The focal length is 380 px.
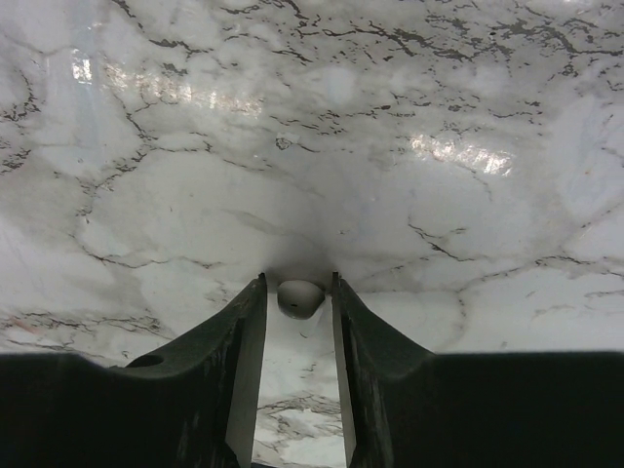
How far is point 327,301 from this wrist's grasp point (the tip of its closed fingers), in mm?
15

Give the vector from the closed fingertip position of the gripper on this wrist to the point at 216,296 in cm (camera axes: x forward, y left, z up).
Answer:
(1.1, 3.5, -0.6)

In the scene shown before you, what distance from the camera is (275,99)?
0.112 metres

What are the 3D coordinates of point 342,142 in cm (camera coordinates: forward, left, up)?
(11.8, -0.9, 2.9)

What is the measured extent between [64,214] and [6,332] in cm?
9.3

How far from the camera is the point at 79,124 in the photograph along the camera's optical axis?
121 mm

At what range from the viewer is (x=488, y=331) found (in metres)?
0.159

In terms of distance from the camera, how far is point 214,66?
0.355ft

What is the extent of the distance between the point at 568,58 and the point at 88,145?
0.476ft

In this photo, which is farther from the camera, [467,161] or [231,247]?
[231,247]

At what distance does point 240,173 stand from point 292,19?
1.92 inches

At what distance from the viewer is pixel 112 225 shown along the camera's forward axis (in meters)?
0.143

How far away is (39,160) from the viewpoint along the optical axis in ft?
0.427

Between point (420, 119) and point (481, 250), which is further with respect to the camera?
point (481, 250)

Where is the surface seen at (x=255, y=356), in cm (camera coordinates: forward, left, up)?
(11.6, 1.8, -3.6)

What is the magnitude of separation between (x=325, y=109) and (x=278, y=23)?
2.6cm

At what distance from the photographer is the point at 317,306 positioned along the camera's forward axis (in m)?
0.152

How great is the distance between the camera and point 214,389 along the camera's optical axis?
2.67 inches

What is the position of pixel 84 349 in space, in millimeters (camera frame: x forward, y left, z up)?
(189, 115, -57)

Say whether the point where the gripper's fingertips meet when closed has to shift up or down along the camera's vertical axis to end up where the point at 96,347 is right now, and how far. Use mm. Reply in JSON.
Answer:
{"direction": "down", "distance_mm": 36}

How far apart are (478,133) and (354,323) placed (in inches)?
2.63

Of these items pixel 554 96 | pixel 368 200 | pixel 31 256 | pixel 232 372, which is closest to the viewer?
pixel 232 372

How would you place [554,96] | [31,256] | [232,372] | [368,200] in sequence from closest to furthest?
[232,372]
[554,96]
[368,200]
[31,256]

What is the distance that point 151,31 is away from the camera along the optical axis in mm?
104

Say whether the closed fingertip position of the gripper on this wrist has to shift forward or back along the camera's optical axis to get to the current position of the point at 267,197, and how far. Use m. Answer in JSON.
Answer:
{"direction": "back", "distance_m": 0.018}

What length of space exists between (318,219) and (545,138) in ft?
0.243

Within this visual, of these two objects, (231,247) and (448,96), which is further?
(231,247)
